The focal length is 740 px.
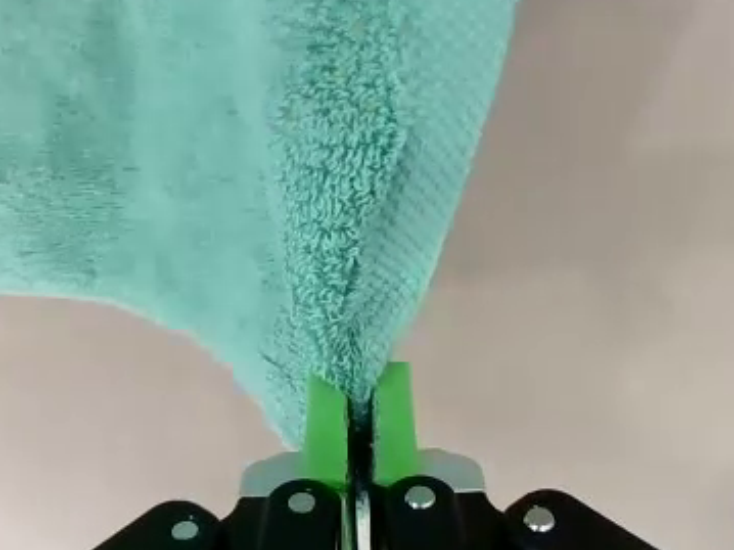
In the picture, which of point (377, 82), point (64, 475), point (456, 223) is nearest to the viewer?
point (377, 82)

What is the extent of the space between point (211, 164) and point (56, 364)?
10.7cm

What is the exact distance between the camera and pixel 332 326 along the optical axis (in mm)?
138

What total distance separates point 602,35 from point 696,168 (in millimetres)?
54

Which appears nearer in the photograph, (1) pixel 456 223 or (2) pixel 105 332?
(1) pixel 456 223

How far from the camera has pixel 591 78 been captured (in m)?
0.212

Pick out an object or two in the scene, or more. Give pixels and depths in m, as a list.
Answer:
- towel (121, 15): 0.209 m
- table (692, 117): 0.215 m

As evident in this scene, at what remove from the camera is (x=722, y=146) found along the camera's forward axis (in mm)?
218

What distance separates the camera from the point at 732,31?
0.662ft

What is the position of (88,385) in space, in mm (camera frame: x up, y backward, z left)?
(-44, -270, 106)

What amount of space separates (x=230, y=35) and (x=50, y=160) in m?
0.077

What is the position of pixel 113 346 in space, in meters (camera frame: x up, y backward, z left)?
(-0.027, -0.262, 0.093)

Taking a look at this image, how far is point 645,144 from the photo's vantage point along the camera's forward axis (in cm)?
21.9

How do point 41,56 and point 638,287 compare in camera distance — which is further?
point 638,287

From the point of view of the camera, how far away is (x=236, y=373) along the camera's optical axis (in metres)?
0.259

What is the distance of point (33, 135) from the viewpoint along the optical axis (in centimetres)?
22.7

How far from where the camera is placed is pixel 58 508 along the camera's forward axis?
0.301m

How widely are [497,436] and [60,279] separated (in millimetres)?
169
